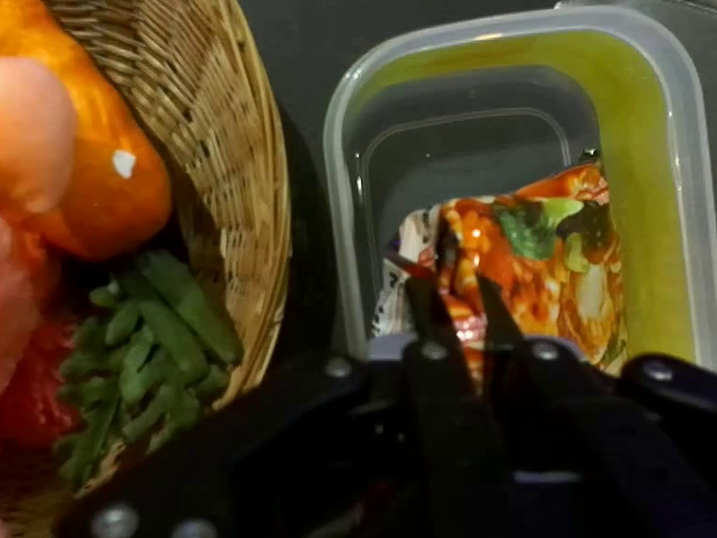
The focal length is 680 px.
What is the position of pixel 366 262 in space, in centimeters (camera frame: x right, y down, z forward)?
(0.3, -0.3, 27.2)

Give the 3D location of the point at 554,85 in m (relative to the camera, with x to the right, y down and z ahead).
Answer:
(0.077, -0.073, 0.271)

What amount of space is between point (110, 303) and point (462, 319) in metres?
0.108

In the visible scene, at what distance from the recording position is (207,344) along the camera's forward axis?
0.691 feet

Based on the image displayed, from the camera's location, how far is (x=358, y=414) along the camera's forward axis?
118 mm

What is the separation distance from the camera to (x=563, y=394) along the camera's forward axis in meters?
0.114

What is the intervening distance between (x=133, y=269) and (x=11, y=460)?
0.090 m

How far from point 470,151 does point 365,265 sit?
6.2 centimetres

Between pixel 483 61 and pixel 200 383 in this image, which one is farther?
pixel 483 61

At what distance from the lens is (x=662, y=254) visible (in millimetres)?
241

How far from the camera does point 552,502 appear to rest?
0.306ft

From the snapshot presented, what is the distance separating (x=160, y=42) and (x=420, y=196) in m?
0.113

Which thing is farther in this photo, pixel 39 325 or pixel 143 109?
pixel 143 109

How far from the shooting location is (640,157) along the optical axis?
244 mm

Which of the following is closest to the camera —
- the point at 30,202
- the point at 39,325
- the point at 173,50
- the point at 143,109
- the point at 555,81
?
the point at 30,202

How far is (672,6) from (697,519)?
25.1cm

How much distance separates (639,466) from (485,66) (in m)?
0.194

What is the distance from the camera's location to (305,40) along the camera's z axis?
10.43 inches

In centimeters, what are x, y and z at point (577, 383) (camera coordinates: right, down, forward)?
(3.7, 2.0, 11.9)

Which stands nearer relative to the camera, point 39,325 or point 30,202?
point 30,202

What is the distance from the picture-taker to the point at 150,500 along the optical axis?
0.088 m

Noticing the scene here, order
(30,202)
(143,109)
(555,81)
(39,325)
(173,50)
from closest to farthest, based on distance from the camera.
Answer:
(30,202) < (39,325) < (173,50) < (143,109) < (555,81)

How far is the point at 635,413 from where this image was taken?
10.4cm
